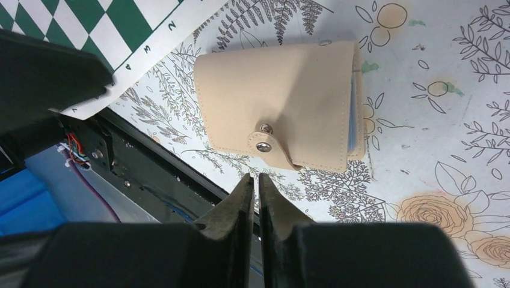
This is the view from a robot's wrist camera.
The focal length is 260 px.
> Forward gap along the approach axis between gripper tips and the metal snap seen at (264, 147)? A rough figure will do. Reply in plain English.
Moving straight along its axis, the tool tip reaches the level of the metal snap seen at (264, 147) after 3 centimeters.
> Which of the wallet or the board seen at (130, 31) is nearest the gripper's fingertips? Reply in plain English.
When the wallet and the board seen at (130, 31) are compared by distance to the fingertips, the closer is the wallet.
